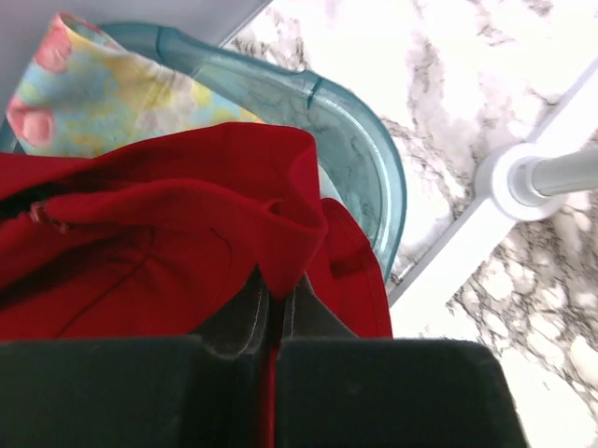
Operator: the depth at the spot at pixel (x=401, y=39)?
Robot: 29.4 cm
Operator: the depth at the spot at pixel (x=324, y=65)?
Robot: 29.7 cm
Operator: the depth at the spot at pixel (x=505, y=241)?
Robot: 28.7 cm
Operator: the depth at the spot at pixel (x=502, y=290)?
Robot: 28.6 cm
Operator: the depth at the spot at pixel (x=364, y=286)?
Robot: 20.4 cm
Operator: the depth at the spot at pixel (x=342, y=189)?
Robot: 23.9 cm
